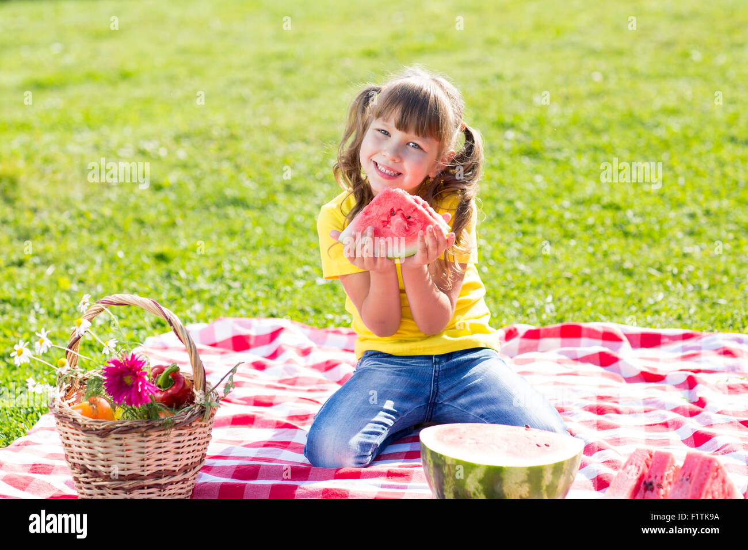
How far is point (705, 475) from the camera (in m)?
2.559
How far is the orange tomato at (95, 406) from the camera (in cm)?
302.5
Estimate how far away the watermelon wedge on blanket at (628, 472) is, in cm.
276.8
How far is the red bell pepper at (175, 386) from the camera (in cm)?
314.1
